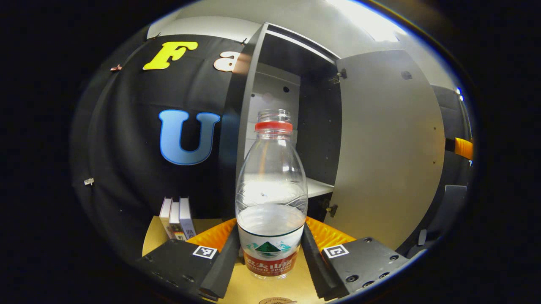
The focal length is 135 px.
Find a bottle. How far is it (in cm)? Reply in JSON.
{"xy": [271, 198], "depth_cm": 9.1}
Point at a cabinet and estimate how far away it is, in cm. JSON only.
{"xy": [274, 97], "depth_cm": 61.7}
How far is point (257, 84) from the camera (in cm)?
57.2
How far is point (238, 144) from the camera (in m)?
0.25
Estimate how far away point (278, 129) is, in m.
0.10
